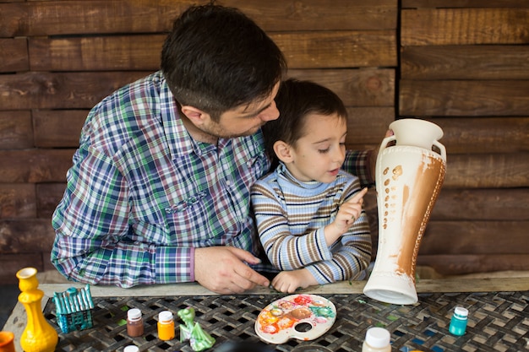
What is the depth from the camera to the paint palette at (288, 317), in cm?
115.4
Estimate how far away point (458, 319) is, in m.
1.099
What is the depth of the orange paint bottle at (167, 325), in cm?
109.4
